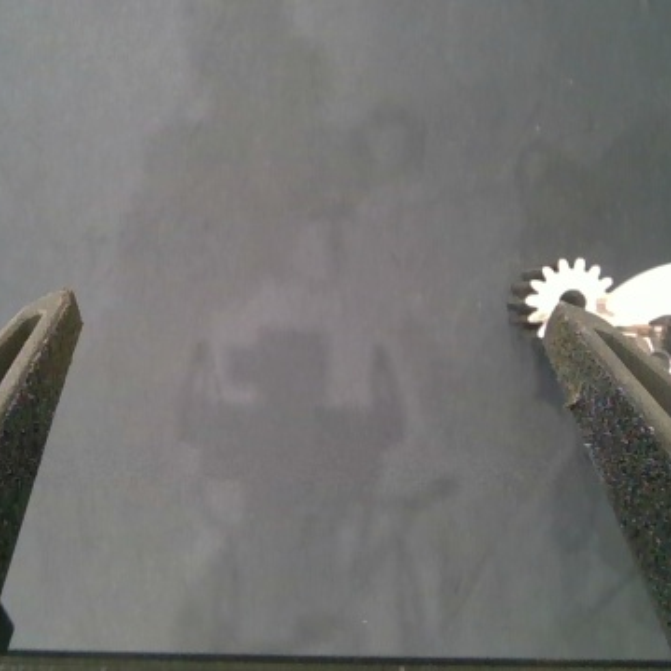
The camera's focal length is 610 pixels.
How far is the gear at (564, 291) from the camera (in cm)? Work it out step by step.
Physical size ≈ 5.2 cm
Edge pixels: (519, 311), (601, 276)
Apparent size = √((601 − 519)² + (311 − 276)²) = 89 px
Distance from the camera = focal length × physical size ÷ apparent size = 610 × 5.2 ÷ 89 = 35.6 cm
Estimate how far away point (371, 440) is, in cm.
37.5
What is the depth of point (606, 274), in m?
0.37
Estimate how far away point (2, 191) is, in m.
0.38
